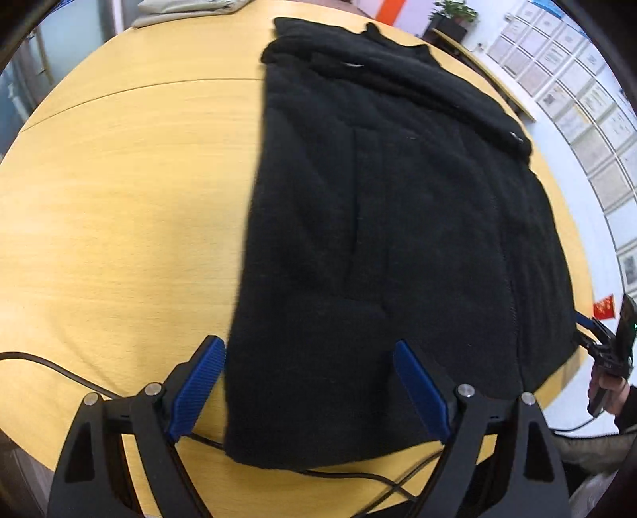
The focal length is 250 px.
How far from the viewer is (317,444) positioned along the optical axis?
4.98 inches

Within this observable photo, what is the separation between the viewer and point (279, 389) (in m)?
0.135

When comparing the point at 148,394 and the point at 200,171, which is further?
the point at 200,171

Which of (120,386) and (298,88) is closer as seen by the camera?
(120,386)

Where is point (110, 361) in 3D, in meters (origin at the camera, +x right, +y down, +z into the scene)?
(-0.143, 0.064, 0.122)

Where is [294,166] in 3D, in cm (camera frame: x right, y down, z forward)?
(-1.3, -8.3, 18.2)

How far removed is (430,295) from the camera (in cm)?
17.2

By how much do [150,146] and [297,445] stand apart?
0.273 meters

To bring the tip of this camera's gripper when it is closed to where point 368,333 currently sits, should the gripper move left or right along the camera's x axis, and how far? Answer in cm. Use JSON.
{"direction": "right", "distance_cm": 3.9}

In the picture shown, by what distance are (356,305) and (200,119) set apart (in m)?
0.226

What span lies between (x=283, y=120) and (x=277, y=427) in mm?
246

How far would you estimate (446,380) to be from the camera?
79 millimetres

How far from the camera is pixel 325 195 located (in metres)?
0.179

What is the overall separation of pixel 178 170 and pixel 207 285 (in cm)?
10.6

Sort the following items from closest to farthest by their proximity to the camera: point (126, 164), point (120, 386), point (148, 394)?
point (148, 394) < point (120, 386) < point (126, 164)

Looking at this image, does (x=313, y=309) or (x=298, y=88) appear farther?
(x=298, y=88)

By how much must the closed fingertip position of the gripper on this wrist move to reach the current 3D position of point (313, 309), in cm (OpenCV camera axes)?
(0.2, -1.0, 2.4)

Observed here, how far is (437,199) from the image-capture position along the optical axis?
7.89 inches

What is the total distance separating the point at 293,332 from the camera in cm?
14.8

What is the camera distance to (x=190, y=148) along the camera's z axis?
181 millimetres

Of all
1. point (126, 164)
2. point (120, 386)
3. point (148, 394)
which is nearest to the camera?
point (148, 394)

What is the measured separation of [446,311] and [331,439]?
127 mm

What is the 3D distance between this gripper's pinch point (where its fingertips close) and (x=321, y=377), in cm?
3.4

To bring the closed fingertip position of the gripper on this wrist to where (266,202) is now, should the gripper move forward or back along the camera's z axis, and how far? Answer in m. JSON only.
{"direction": "forward", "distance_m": 0.040}

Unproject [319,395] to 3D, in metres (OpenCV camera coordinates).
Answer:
(0.005, 0.077, 0.137)

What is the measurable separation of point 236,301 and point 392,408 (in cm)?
12.7
